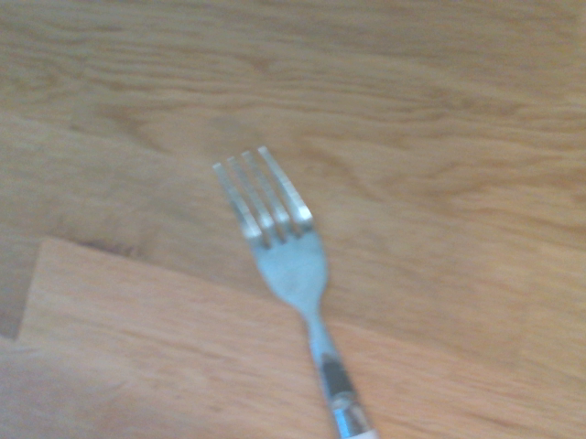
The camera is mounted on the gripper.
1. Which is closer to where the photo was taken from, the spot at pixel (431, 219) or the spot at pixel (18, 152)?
The spot at pixel (431, 219).
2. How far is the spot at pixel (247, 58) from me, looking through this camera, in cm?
22.7 cm.
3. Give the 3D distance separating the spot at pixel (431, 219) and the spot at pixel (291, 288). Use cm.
5.9 cm.
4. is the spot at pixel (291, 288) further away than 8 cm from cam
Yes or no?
Yes.
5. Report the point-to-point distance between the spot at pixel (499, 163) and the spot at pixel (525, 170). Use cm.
0.9 cm.
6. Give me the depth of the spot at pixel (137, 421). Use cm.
22.3 cm.
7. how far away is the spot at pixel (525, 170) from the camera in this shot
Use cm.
20.3 cm.
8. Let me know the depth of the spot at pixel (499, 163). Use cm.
20.5 cm.
